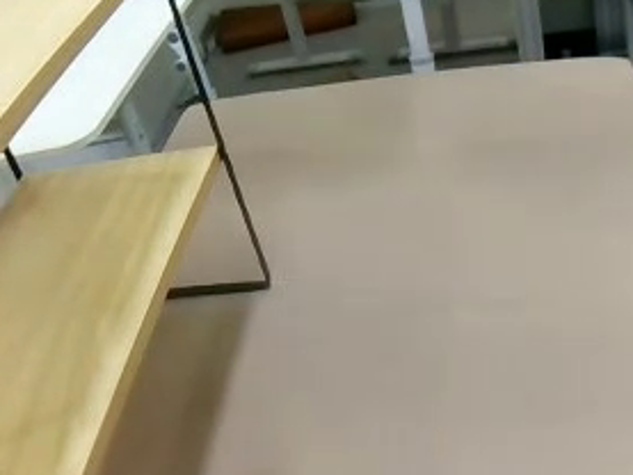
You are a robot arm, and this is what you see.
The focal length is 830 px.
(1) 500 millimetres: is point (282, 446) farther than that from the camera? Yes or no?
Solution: Yes
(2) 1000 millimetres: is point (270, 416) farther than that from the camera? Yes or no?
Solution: No
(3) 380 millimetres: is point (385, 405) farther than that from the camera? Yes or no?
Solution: Yes
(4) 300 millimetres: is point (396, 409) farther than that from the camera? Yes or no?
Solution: Yes
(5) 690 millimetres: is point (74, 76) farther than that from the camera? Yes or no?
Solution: Yes
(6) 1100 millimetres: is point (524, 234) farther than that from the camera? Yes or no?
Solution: No
